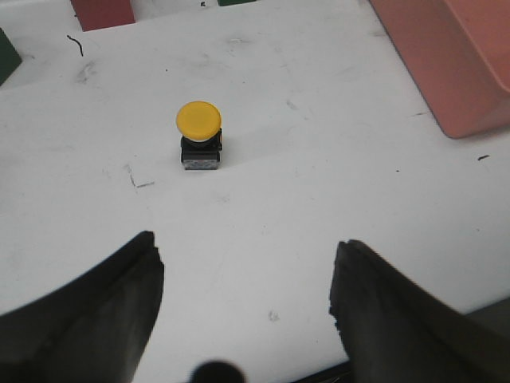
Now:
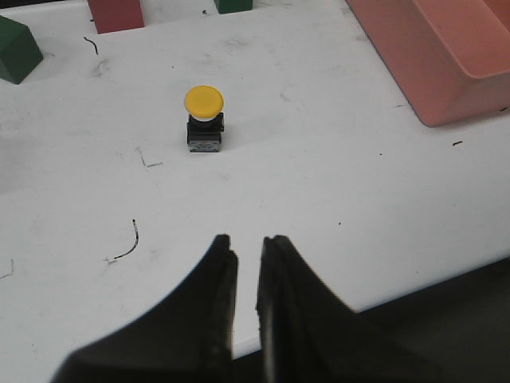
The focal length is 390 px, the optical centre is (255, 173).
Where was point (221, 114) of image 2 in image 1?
[218, 132]
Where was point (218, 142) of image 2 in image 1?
[216, 160]
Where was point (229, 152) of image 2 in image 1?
[228, 169]
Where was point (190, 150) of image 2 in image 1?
[185, 168]
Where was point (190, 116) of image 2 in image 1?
[184, 136]
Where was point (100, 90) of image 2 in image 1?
[85, 98]
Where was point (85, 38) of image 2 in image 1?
[69, 37]
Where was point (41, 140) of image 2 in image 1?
[20, 157]
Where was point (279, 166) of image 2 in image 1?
[284, 186]
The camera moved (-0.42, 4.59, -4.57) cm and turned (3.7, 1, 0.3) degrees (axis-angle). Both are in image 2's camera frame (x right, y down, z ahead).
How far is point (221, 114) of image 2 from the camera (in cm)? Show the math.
Match in image 1: (218, 132)
Lens distortion: small
With the camera's turn undone = (218, 132) rotated by (-3.7, -1, -0.3) degrees = (211, 157)
Shift in y = 157 − 114 = 43 px
Pixels from centre = 157 − 173 = -16 px
Depth = (focal length × move down − pixels from centre × move ahead) ÷ shift = (390 × 4.59 − (-16) × (-4.57)) ÷ 43 = (1790.1 − 73.12) ÷ 43 = 1716.98 ÷ 43 = 39.9 cm
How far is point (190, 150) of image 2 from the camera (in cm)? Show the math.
Match in image 1: (185, 168)
Lens distortion: small
With the camera's turn undone = (185, 168) rotated by (-3.7, -1, -0.3) degrees = (178, 194)
Shift in y = 194 − 150 = 44 px
Pixels from centre = 194 − 173 = 21 px
Depth = (focal length × move down − pixels from centre × move ahead) ÷ shift = (390 × 4.59 − 21 × (-4.57)) ÷ 44 = (1790.1 − (-95.97)) ÷ 44 = 1886.07 ÷ 44 = 42.9 cm
